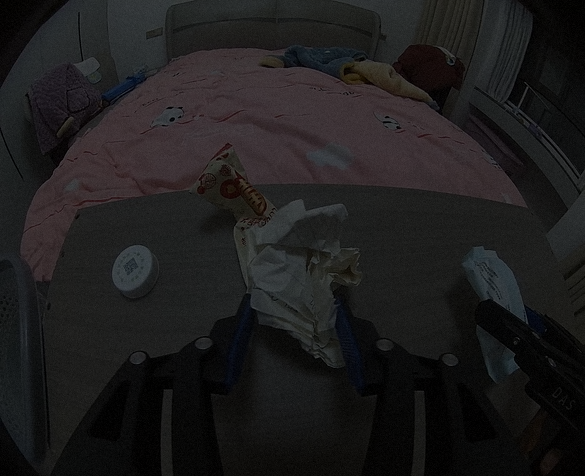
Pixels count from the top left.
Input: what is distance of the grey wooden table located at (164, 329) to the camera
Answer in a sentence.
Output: As far as I can tell, the grey wooden table located at (164, 329) is 0.123 meters from the camera.
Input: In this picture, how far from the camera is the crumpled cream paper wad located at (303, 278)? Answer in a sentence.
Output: From where the picture was taken, the crumpled cream paper wad located at (303, 278) is about 0.108 meters away.
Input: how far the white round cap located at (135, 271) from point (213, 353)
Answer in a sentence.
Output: The straight-line distance between the white round cap located at (135, 271) and point (213, 353) is 0.101 meters.
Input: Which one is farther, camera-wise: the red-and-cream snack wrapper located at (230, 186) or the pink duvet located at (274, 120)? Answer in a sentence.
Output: Of the red-and-cream snack wrapper located at (230, 186) and the pink duvet located at (274, 120), the camera is farther from the pink duvet.
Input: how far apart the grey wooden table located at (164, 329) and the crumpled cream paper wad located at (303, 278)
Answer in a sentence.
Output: Measured point to point, the grey wooden table located at (164, 329) and the crumpled cream paper wad located at (303, 278) are 0.098 meters apart.
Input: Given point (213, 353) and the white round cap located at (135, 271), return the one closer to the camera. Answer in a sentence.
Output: Of point (213, 353) and the white round cap located at (135, 271), the camera is closer to point (213, 353).
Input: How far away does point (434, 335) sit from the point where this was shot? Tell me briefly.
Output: The z-distance from the camera to point (434, 335) is 0.136 meters.
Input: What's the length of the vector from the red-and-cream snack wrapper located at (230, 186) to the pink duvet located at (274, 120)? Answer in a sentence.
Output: The straight-line distance between the red-and-cream snack wrapper located at (230, 186) and the pink duvet located at (274, 120) is 0.321 meters.
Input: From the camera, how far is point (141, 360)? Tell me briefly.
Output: Looking through the camera, point (141, 360) is about 0.060 meters away.
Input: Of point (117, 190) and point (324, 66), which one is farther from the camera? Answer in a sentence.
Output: Comparing how far point (324, 66) and point (117, 190) are from the camera, the farther is point (324, 66).
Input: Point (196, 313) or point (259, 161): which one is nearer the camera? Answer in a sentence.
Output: For point (196, 313) versus point (259, 161), closer to the camera is point (196, 313).
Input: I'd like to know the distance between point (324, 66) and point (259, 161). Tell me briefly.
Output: As the crow flies, point (324, 66) to point (259, 161) is 0.802 meters.
